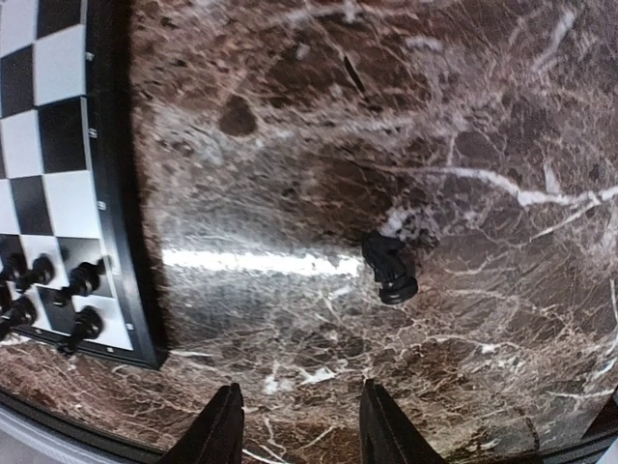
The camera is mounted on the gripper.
Give me the range from the camera to the worktop at x=502, y=135. Use cm. Format: JSON
Answer: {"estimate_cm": 11.8}
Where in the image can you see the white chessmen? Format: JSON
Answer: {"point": null}
